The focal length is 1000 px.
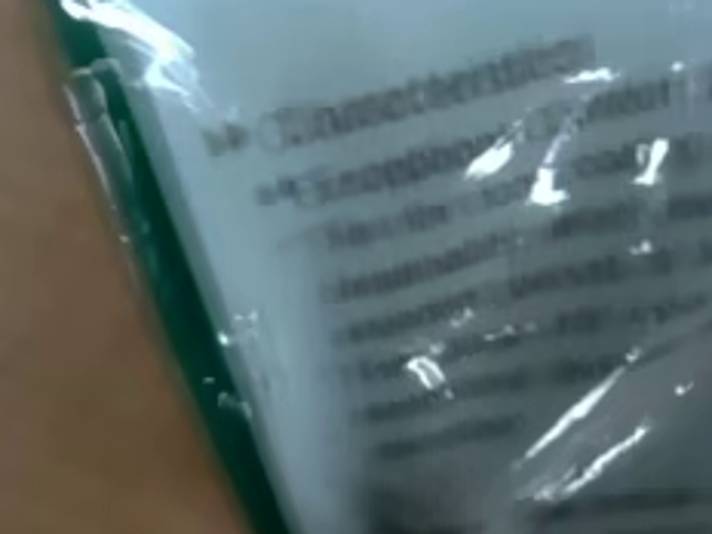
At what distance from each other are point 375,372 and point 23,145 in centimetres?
3.2

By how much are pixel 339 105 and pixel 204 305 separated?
0.018m

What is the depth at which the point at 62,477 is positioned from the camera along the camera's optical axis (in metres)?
0.082

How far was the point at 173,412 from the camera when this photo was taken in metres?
0.082

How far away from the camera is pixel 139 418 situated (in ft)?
0.267

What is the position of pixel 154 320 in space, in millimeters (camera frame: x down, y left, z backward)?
(4, 16, -78)

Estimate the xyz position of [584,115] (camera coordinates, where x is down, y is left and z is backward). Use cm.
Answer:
(-1.1, -1.7, -7.5)

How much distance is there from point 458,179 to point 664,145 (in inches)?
0.62

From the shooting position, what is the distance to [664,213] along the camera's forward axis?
0.256 ft

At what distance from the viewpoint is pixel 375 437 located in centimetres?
8.2

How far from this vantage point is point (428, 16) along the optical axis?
0.234ft

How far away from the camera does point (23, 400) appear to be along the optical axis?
80 millimetres

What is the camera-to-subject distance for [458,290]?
0.257ft

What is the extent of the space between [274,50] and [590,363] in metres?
0.036

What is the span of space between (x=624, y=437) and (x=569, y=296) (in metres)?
0.014

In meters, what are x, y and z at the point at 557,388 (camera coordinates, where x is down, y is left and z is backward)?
(0.010, -0.017, -0.082)

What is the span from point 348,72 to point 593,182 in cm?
2.1

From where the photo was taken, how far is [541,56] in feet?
0.240
